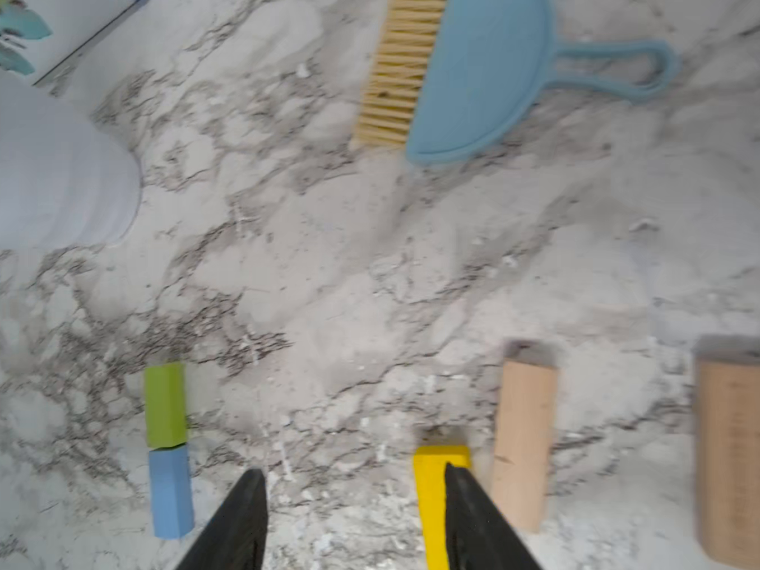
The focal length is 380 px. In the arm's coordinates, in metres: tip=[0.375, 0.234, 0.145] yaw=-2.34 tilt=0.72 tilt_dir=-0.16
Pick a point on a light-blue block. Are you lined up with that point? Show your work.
Light-blue block: pixel (168, 461)
Spot straight below the gripper: (453, 399)
Gap right in the image ≈ -0.214 m
Gap up in the image ≈ -0.059 m
Image right, in the arm's axes = (cos(yaw), sin(yaw)) = (cos(-2.34), sin(-2.34)) = (-0.696, -0.718)
Image up, in the arm's axes = (-sin(yaw), cos(yaw)) = (0.718, -0.696)
Move = gap right × image right + gap up × image up = -0.214 × (-0.696, -0.718) + (-0.059) × (0.718, -0.696) = (0.107, 0.195) m
New position = tip + move = (0.375, 0.234) + (0.107, 0.195) = (0.482, 0.429) m
Distance to move = √(0.107² + 0.195²) = 0.222 m
Lined up (within 0.02 m)? 0.222 ≥ 0.02, so no
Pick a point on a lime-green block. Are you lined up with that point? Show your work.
Lime-green block: pixel (164, 380)
Spot straight below the gripper: (453, 399)
Gap right in the image ≈ -0.220 m
Gap up in the image ≈ -0.003 m
Image right, in the arm's axes = (cos(yaw), sin(yaw)) = (cos(-2.34), sin(-2.34)) = (-0.696, -0.718)
Image up, in the arm's axes = (-sin(yaw), cos(yaw)) = (0.718, -0.696)
Move = gap right × image right + gap up × image up = -0.220 × (-0.696, -0.718) + (-0.003) × (0.718, -0.696) = (0.151, 0.160) m
New position = tip + move = (0.375, 0.234) + (0.151, 0.160) = (0.526, 0.394) m
Distance to move = √(0.151² + 0.160²) = 0.220 m
Lined up (within 0.02 m)? 0.220 ≥ 0.02, so no
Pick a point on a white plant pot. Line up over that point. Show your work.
White plant pot: pixel (59, 186)
Spot straight below the gripper: (453, 399)
Gap right in the image ≈ -0.254 m
Gap up in the image ≈ 0.129 m
Image right, in the arm's axes = (cos(yaw), sin(yaw)) = (cos(-2.34), sin(-2.34)) = (-0.696, -0.718)
Image up, in the arm's axes = (-sin(yaw), cos(yaw)) = (0.718, -0.696)
Move = gap right × image right + gap up × image up = -0.254 × (-0.696, -0.718) + 0.129 × (0.718, -0.696) = (0.269, 0.093) m
New position = tip + move = (0.375, 0.234) + (0.269, 0.093) = (0.644, 0.327) m
Distance to move = √(0.269² + 0.093²) = 0.285 m
Lined up to begin with (within 0.02 m)? 0.285 ≥ 0.02, so no
